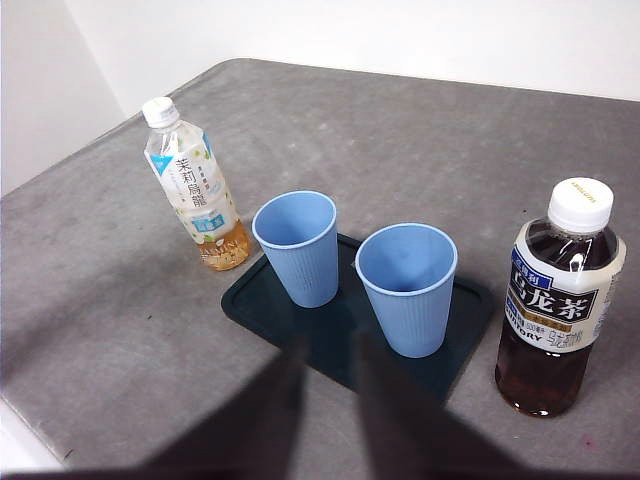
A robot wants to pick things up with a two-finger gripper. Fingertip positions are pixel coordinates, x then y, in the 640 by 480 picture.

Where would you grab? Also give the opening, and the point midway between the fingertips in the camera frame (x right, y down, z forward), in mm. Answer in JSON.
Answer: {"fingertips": [[256, 251], [343, 226]], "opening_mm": 90, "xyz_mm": [-27, 0, 446]}

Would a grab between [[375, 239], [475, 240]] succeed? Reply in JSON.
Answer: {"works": false, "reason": "slips"}

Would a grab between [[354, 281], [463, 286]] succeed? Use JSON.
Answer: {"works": true}

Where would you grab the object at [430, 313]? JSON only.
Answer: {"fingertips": [[355, 280], [462, 275]]}

